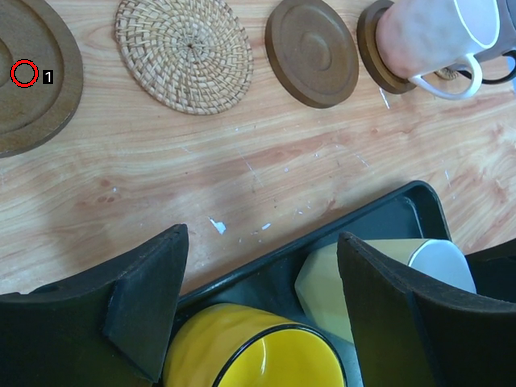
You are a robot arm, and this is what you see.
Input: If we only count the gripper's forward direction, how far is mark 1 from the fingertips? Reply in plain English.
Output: Looks like 85 mm.
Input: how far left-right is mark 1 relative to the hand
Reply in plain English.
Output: 139 mm left.
